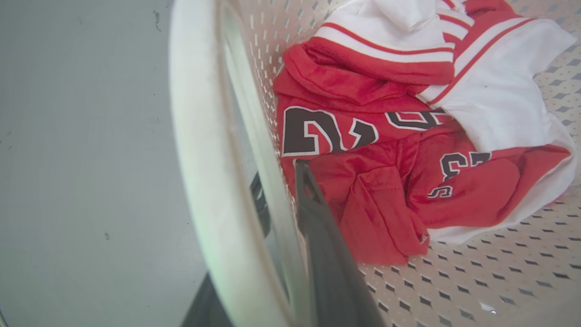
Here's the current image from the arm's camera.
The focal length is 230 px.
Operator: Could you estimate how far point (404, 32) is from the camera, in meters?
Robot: 0.167
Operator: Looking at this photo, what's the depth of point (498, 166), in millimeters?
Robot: 169
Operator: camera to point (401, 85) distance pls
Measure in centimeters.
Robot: 17.6
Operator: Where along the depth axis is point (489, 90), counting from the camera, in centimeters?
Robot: 16.5
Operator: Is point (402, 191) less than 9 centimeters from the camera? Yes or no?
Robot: No.
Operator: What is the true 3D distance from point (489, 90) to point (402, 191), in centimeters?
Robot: 10.2
